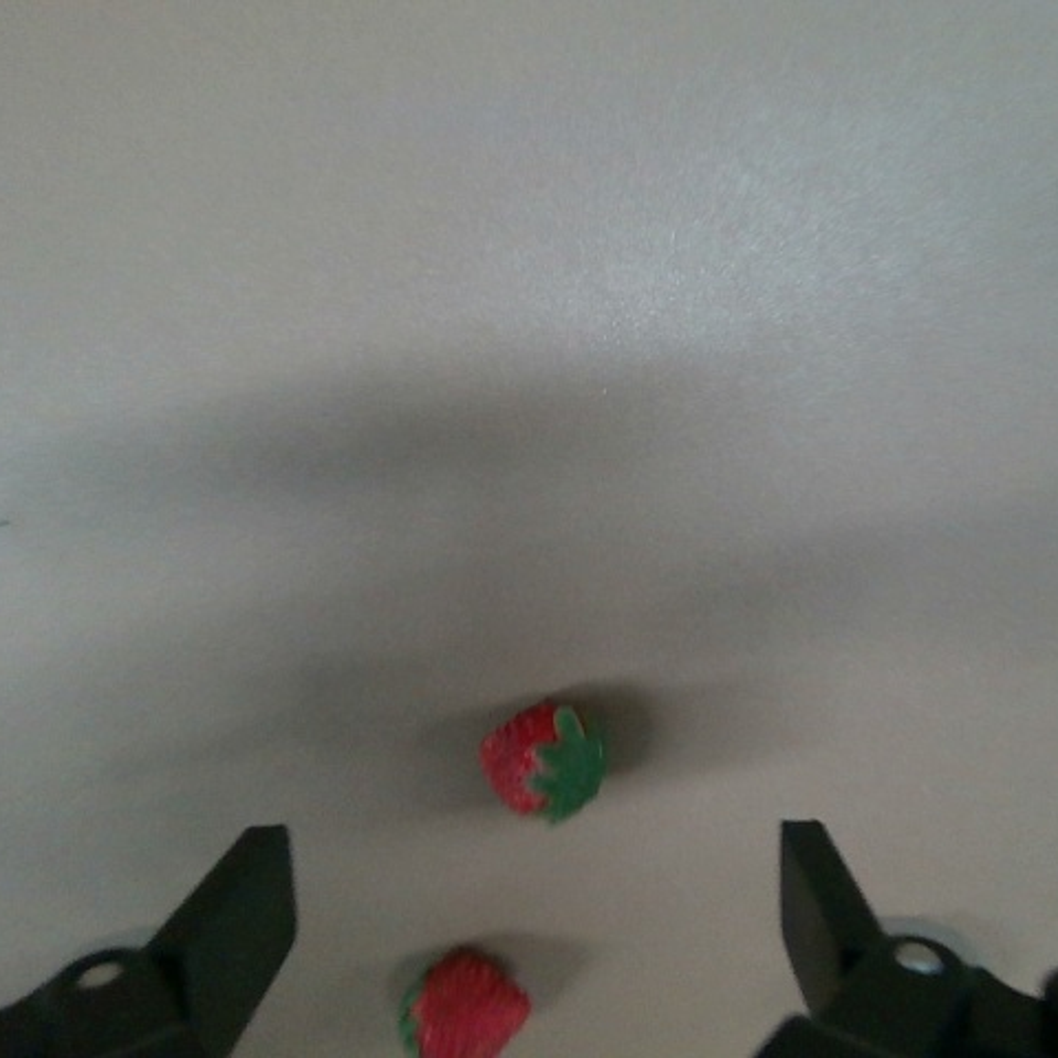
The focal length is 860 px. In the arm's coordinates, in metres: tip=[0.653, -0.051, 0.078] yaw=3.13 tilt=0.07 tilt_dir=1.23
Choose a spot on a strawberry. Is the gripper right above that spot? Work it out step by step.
Strawberry: pixel (541, 761)
Spot straight below the gripper: (560, 686)
Offset right in the picture: about -0.005 m
Offset up in the picture: about -0.015 m
Picture right, in the arm's axes = (cos(yaw), sin(yaw)) = (cos(3.13), sin(3.13)) = (-1.000, 0.012)
Picture up, in the arm's axes = (-sin(yaw), cos(yaw)) = (-0.012, -1.000)
Move = offset right * picture right + offset up * picture up = -0.005 * (-1.000, 0.012) + (-0.015) * (-0.012, -1.000) = (0.005, 0.015) m
Target = tip + move = (0.653, -0.051) + (0.005, 0.015) = (0.658, -0.036) m
Distance to move = sqrt(0.005^2 + 0.015^2) = 0.016 m
Lined up (within 0.02 m)? 0.016 < 0.02, so yes
